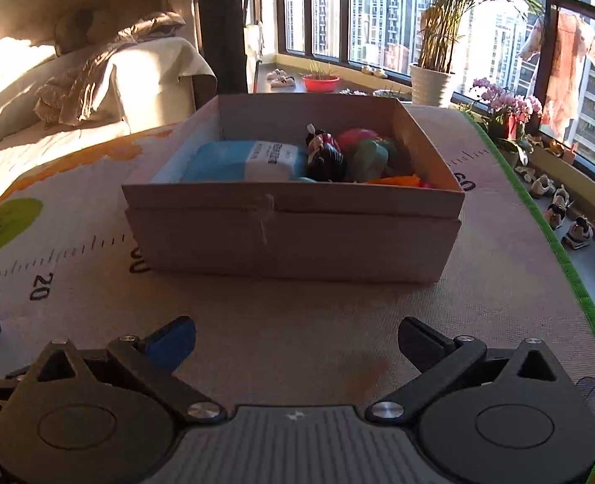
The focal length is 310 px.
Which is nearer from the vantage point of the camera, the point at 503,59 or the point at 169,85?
the point at 169,85

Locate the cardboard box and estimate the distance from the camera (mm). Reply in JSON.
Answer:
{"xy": [292, 230], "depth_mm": 169}

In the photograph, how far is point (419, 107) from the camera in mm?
431

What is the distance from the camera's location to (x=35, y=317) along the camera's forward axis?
0.545ft

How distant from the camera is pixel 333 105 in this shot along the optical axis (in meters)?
0.31

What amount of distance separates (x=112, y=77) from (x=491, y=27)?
2.13 metres

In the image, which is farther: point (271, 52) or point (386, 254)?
point (271, 52)

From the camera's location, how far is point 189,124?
24.5 cm

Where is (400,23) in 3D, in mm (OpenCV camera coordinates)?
(930, -1970, 2191)

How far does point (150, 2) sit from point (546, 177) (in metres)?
2.22

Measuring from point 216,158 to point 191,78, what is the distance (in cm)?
78.8

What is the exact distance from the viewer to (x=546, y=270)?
186 millimetres

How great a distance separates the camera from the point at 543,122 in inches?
54.08

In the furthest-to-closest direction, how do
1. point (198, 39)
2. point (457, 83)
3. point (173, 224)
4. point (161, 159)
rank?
1. point (457, 83)
2. point (198, 39)
3. point (161, 159)
4. point (173, 224)

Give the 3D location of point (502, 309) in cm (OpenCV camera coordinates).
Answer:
(13.5, 4.4, 16.9)

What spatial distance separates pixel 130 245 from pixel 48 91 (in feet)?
3.82

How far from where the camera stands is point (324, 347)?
6.30 inches

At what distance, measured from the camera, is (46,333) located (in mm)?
157
